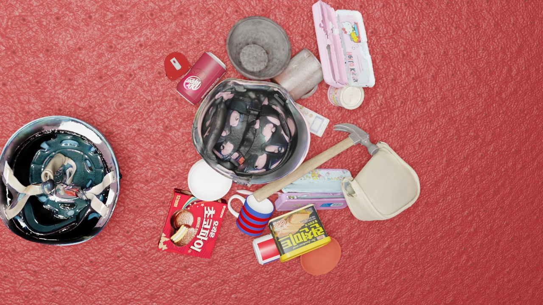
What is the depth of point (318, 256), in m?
1.08
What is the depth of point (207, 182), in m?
0.92
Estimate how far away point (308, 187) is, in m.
0.99
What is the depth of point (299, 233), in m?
0.94
